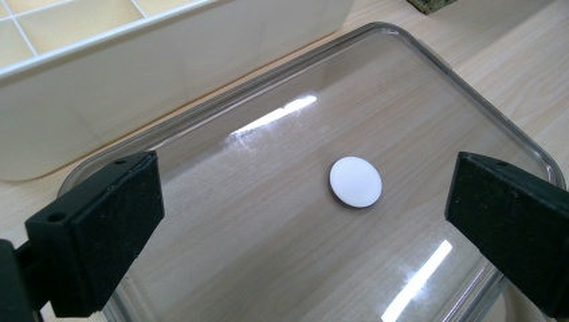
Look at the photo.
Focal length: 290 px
Q1. How far should the jaws open to grab the small white disc?
A1. approx. 36 mm

Q2. Kindly provide the distance between the small white disc at pixel column 356, row 181 and the white divided organizer box at pixel column 168, row 86.
A2. approx. 129 mm

